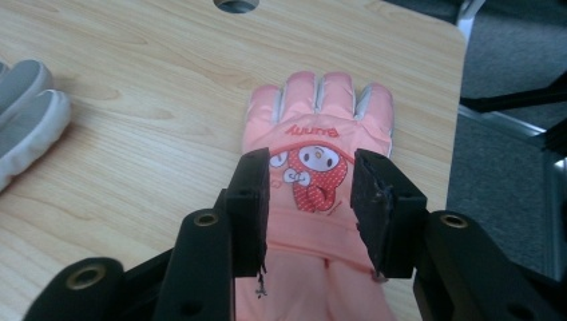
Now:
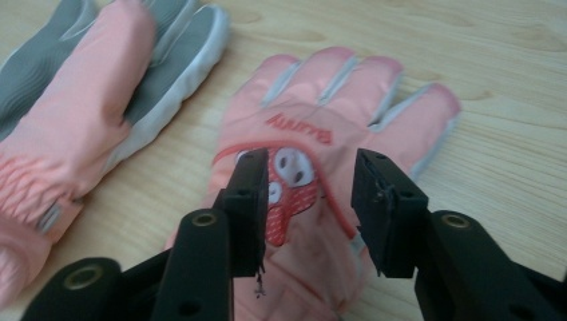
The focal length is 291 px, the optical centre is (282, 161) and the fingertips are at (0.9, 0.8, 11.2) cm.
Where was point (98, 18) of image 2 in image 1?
out of view
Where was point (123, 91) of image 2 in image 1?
out of view
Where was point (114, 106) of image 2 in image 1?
out of view
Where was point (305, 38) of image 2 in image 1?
[155, 115]
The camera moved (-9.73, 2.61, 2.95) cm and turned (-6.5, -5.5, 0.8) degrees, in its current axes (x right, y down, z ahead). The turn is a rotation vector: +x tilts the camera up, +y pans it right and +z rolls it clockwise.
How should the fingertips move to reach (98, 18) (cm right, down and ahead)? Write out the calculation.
Match in image 1: out of view, so can't triangulate
Depth by eye ~ 14.5 cm
Right of the camera ~ -9.3 cm
Down from the camera ~ -7.2 cm
Offset = (right, down, depth) - fingertips = (-9.3, -7.2, 14.5) - (0.9, 0.8, 11.2) = (-10.2, -8.0, 3.3) cm
Between the fingers? no
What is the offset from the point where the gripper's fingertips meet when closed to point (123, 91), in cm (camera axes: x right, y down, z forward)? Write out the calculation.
Match in image 1: out of view, so can't triangulate
Depth by eye ~ 14.6 cm
Right of the camera = (x - centre x) * depth / focal length = (123 - 282) * 14.6 / 291 = -8.0 cm
Down from the camera = (y - centre y) * depth / focal length = (91 - 161) * 14.6 / 291 = -3.5 cm
Offset = (right, down, depth) - fingertips = (-8.0, -3.5, 14.6) - (0.9, 0.8, 11.2) = (-8.9, -4.3, 3.4) cm
Between the fingers? no
